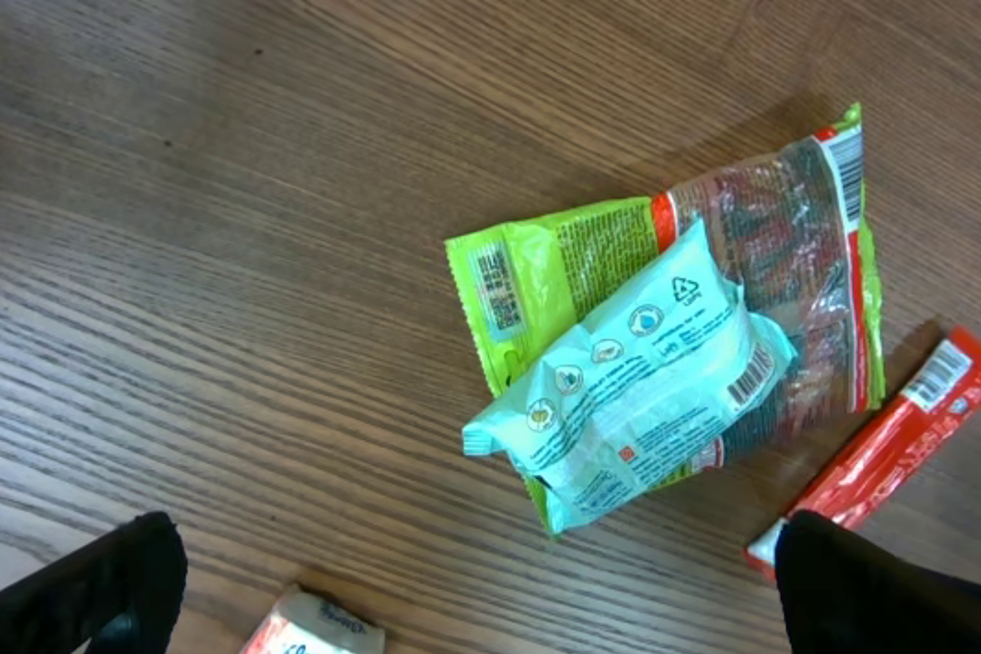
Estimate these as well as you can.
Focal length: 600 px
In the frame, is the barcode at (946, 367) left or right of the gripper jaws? right
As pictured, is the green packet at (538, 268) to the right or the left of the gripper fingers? right
